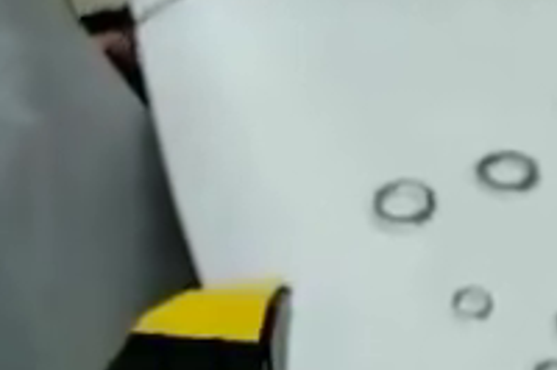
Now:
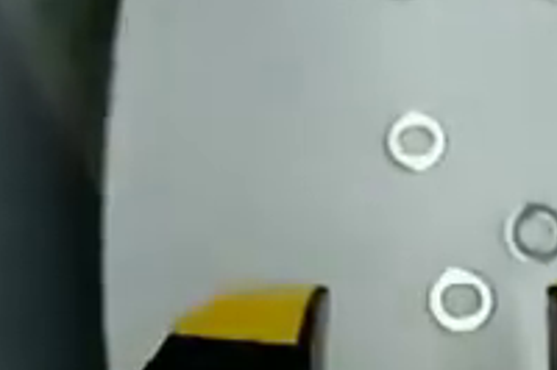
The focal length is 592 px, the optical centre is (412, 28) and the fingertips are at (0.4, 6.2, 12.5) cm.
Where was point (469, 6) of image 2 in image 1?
[461, 217]
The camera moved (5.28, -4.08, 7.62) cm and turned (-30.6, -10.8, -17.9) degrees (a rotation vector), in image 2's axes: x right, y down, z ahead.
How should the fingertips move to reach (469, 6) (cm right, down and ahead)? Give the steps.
Same point in image 1: (461, 217)
Lens distortion: small
Corrected for the turn = (461, 217) rotated by (30.6, 10.8, 17.9) degrees = (563, -78)
Parallax in x = 563 - 469 = 94 px
Pixels from centre = 563 - 412 = 151 px
Depth = (focal length × move right - pixels from centre × move ahead) / parallax = (592 × 5.28 - 151 × 7.62) / 94 = (3125.76 - 1150.62) / 94 = 1975.14 / 94 = 21.0 cm
Right of the camera = (x - centre x) × depth / focal length = (469 - 412) × 21.0 / 592 = 2.0 cm
Down from the camera = (y - centre y) × depth / focal length = (6 - 28) × 21.0 / 592 = -0.8 cm
From the fingertips = (right, down, depth) - fingertips = (2.0, -0.8, 21.0) - (0.4, 6.2, 12.5) = (1.6, -7.0, 8.5) cm
Is that point where the fingertips would close? no
